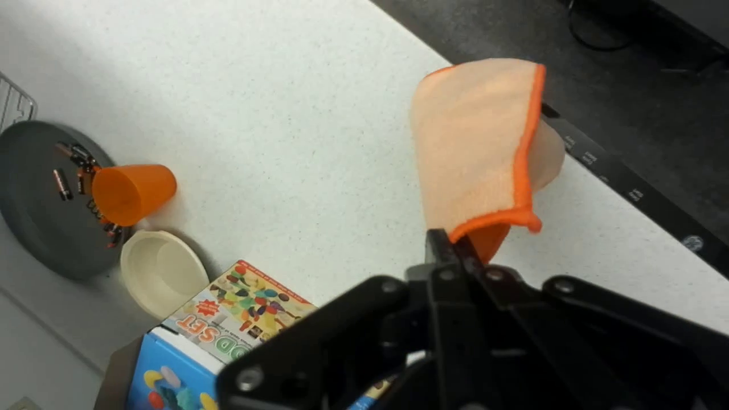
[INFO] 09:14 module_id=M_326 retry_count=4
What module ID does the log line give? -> The module ID is M_326.
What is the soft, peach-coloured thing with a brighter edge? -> It is a folded cloth.
Compute the depth difference, pixel 19,46 minus pixel 283,108. -> 0.091 metres
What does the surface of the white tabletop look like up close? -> It is pale with fine speckles all over it.
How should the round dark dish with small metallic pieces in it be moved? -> Keep it level and move it slowly so the small pieces don't spill out.
Depth reading at the dark pan @ 42,228? -> 0.689 metres
